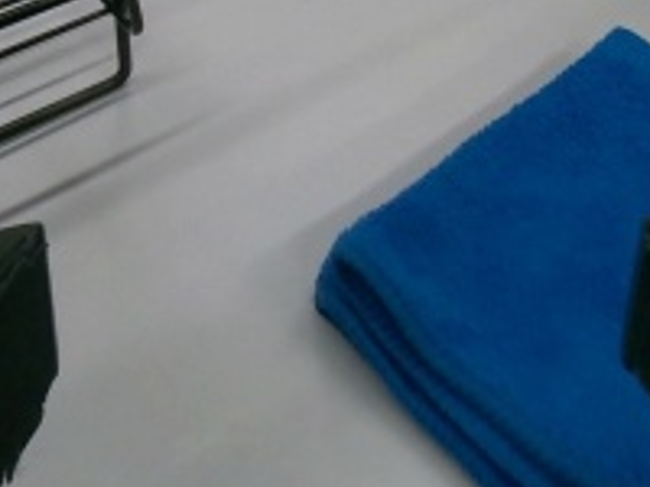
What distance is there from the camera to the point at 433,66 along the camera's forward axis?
9.87 inches

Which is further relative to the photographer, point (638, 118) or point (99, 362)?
point (638, 118)

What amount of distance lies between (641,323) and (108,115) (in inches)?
6.79

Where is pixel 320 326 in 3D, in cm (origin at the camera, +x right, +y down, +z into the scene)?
(-0.2, 2.2, 19.1)

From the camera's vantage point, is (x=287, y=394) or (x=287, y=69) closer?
(x=287, y=394)

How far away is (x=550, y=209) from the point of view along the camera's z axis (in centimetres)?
20.4

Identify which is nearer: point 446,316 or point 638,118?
point 446,316

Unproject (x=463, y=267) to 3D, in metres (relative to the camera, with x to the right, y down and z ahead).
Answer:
(0.036, 0.006, 0.189)

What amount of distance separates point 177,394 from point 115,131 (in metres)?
0.09

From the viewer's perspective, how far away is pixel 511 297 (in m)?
0.19

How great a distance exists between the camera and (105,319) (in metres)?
0.18

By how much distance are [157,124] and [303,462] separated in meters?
0.11

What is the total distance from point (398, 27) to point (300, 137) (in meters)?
0.07

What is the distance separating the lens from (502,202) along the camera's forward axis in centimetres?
20.1

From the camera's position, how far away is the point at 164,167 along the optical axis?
8.32 inches

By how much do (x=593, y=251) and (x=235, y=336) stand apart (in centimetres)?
10.0

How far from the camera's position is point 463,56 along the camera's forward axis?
0.26 meters

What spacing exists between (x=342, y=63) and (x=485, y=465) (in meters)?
0.14

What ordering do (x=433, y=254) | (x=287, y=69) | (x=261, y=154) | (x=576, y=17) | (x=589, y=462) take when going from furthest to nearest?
(x=576, y=17) → (x=287, y=69) → (x=261, y=154) → (x=433, y=254) → (x=589, y=462)

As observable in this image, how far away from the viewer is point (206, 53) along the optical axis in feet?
0.79

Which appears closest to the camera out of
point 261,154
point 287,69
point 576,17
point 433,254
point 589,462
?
point 589,462

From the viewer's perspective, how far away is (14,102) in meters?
0.22

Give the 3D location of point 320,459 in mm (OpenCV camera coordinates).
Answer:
(-2, 52, 172)
